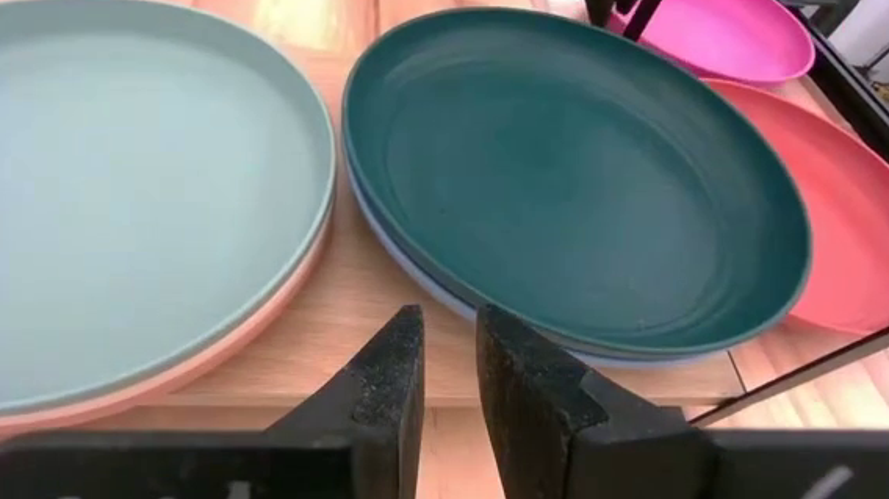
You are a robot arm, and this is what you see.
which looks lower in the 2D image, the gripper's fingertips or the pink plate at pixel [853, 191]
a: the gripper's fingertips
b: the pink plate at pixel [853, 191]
a

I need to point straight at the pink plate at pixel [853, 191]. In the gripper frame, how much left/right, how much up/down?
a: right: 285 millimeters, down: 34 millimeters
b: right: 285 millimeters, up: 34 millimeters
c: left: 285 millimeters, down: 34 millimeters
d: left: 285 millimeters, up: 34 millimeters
a

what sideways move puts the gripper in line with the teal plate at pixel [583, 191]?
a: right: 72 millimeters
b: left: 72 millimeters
a

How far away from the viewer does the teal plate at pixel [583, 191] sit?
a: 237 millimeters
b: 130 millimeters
a

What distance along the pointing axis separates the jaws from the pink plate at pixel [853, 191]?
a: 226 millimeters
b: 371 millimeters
a

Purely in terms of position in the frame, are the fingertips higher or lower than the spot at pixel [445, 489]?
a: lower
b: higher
b

